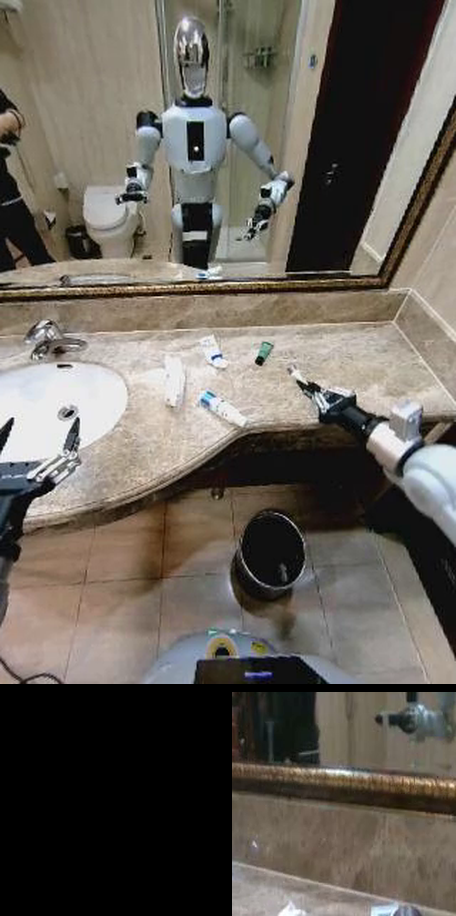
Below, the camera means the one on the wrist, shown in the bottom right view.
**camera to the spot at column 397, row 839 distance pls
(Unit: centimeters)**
Its depth is about 64.0 centimeters.

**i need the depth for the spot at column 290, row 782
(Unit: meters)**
It's roughly 0.751 meters from the lens.

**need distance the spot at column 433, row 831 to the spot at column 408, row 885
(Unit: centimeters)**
~8.9 centimeters

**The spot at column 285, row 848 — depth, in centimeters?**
About 78.5 centimeters.

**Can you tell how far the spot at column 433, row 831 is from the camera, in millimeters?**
The depth is 602 millimeters.

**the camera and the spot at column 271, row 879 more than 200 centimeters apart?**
No.

